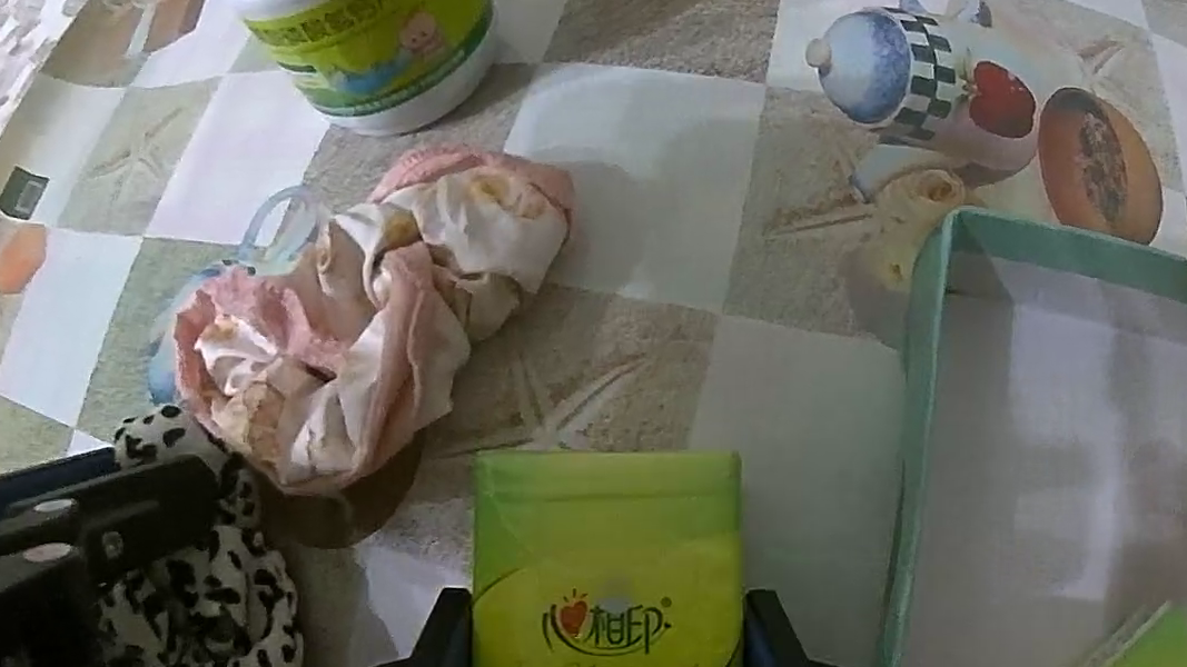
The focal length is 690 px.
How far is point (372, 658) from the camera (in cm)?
13.8
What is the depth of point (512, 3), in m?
0.18
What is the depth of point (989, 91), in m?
0.14
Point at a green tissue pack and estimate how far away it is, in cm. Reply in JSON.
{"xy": [609, 563], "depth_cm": 10.8}
